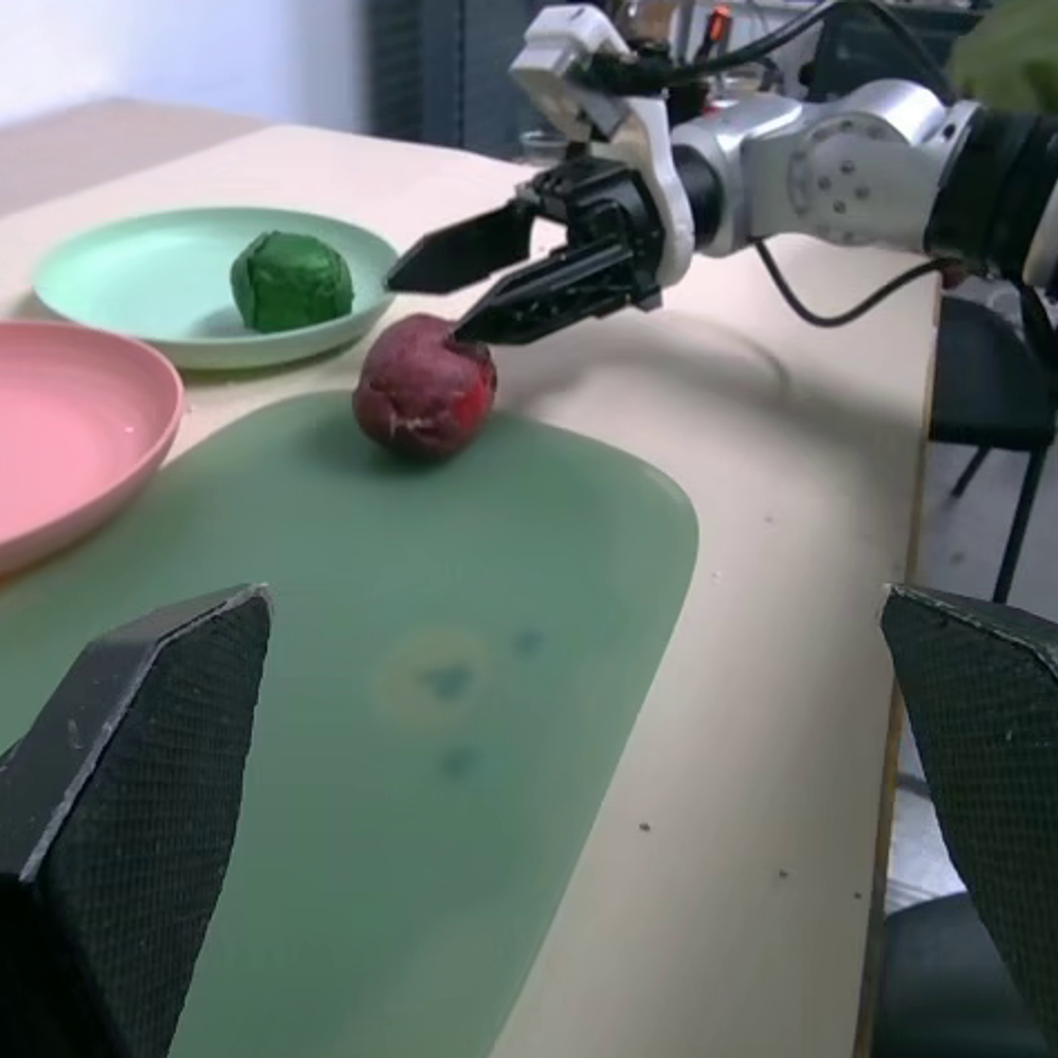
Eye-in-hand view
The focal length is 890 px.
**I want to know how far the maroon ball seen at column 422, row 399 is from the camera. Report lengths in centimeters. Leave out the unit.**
33.3

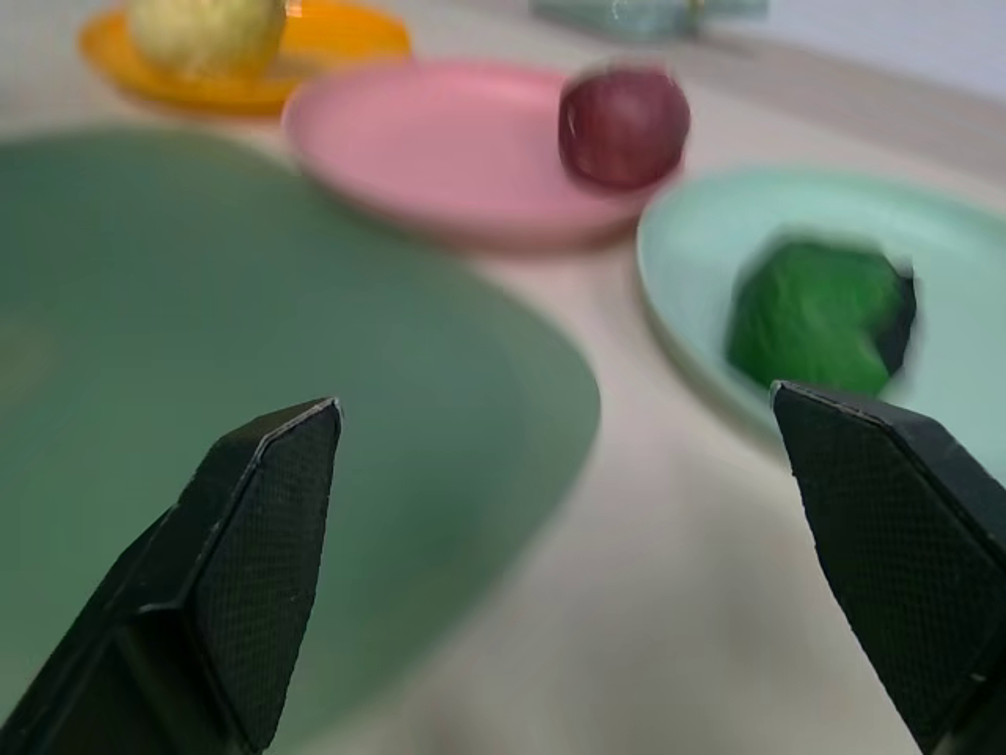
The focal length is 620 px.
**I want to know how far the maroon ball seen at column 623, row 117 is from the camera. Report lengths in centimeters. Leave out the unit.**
27.2

